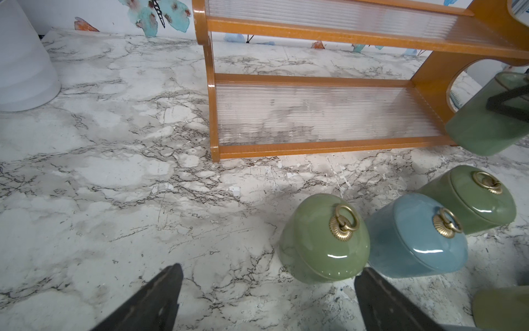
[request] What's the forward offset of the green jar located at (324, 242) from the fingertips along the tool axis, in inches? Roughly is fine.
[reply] about 2 inches
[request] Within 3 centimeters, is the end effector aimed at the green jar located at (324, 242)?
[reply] no
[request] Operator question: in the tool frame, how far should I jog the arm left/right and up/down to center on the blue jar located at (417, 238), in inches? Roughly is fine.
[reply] 6 inches to the right and 2 inches down
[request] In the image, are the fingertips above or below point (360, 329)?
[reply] above
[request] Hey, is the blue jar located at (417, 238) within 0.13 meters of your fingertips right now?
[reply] no
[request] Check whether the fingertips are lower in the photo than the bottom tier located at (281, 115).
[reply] yes
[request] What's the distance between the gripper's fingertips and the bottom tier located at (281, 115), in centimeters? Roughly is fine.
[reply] about 30 centimeters
